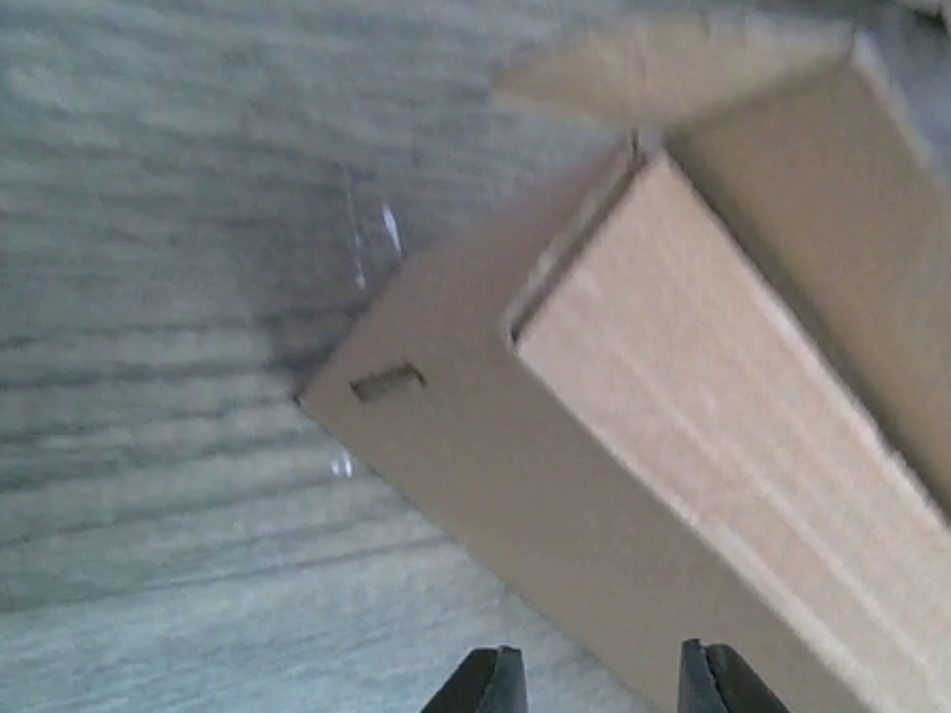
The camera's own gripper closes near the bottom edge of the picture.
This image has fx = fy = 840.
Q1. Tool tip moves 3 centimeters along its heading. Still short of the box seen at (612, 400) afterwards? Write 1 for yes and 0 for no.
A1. 1

